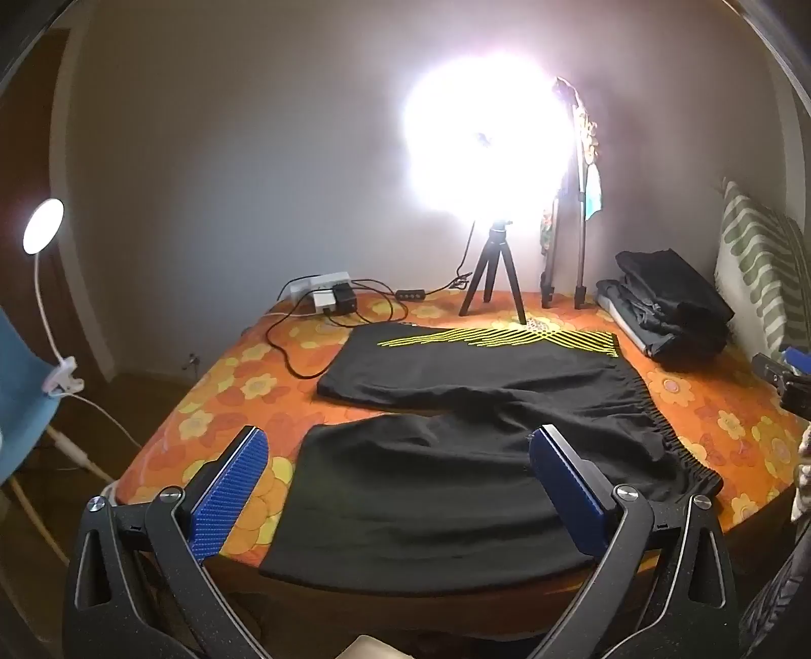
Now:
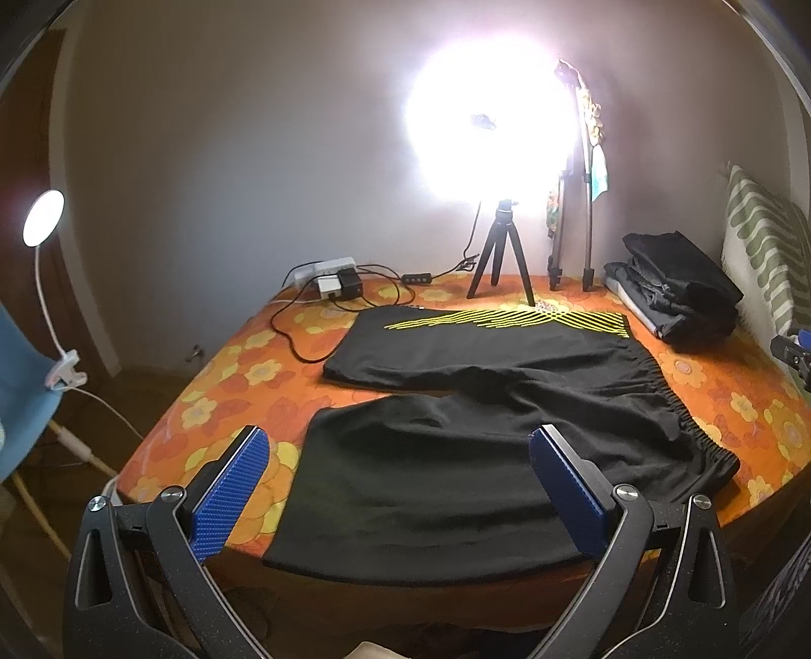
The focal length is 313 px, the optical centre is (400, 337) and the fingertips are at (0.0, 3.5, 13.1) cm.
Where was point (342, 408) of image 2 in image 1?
[336, 425]
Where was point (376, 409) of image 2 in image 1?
[368, 427]
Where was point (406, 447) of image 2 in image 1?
[397, 465]
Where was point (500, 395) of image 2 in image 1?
[489, 416]
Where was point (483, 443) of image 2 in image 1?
[472, 462]
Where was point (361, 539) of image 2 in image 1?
[354, 552]
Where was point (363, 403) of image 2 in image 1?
[356, 421]
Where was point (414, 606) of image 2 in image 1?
[405, 614]
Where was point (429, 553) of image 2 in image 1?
[419, 566]
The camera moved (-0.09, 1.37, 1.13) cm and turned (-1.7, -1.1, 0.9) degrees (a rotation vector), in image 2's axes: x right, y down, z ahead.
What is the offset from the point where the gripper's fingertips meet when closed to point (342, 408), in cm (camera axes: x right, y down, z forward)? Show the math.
Same point in image 1: (336, 425)
Lens distortion: small
Without the rotation = (336, 425) rotated by (1.7, 1.1, -0.9) degrees = (344, 416)
Disparity in y = 416 - 408 = 8 px, too small to triangulate
Depth by eye ≈ 33.1 cm
Right of the camera ≈ -6.2 cm
Down from the camera ≈ 7.7 cm
From the fingertips = (right, down, depth) - fingertips = (-6.2, 7.7, 33.1) - (0.0, 3.5, 13.1) = (-6.2, 4.2, 20.0) cm
Between the fingers? no
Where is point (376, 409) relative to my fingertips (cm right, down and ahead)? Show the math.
Same point in image 1: (368, 427)
Lens distortion: small
Without the rotation = (368, 427) rotated by (1.7, 1.1, -0.9) degrees = (376, 417)
Disparity in y = 417 - 409 = 8 px, too small to triangulate
Depth by eye ≈ 31.1 cm
Right of the camera = (x - centre x) · depth / focal length = (376 - 400) · 31.1 / 313 = -2.4 cm
Down from the camera = (y - centre y) · depth / focal length = (409 - 337) · 31.1 / 313 = 7.2 cm
From the fingertips = (right, down, depth) - fingertips = (-2.4, 7.2, 31.1) - (0.0, 3.5, 13.1) = (-2.4, 3.7, 18.0) cm
Between the fingers? no
